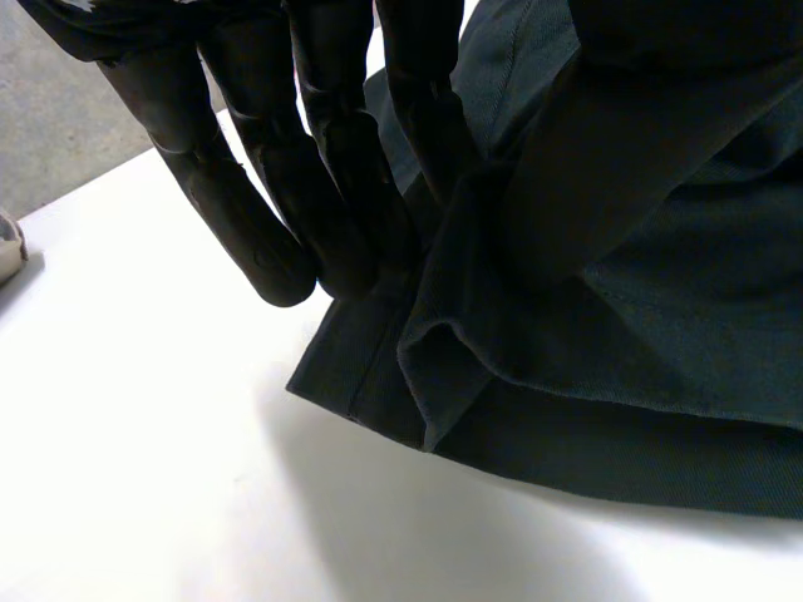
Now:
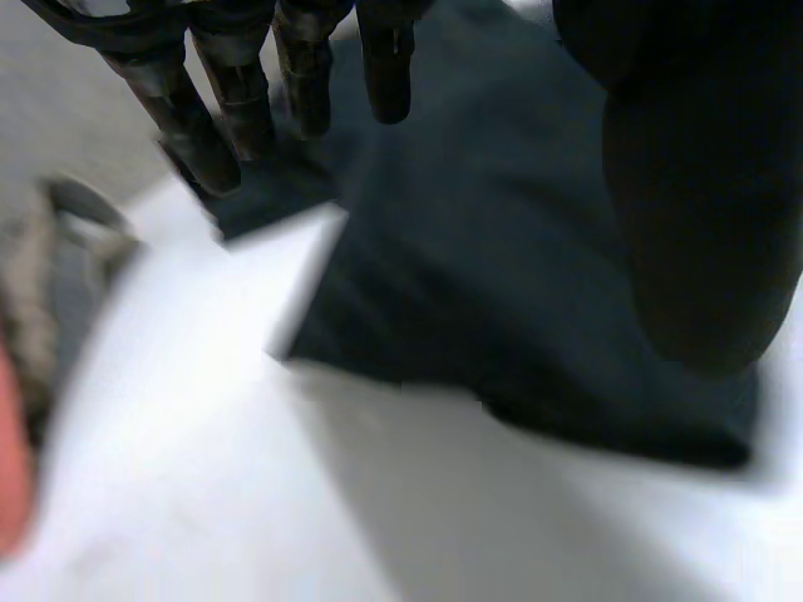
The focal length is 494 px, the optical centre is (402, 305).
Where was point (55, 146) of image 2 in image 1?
out of view
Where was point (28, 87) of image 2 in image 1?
out of view
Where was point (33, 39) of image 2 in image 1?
out of view
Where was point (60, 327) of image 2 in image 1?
out of view
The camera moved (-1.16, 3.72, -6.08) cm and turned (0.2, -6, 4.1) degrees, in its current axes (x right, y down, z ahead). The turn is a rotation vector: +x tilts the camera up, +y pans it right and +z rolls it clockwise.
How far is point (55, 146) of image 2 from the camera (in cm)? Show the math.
In image 1: out of view, so can't triangulate
Depth by eye ≈ 58.9 cm
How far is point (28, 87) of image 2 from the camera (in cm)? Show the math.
In image 1: out of view, so can't triangulate
Depth by eye ≈ 55.2 cm
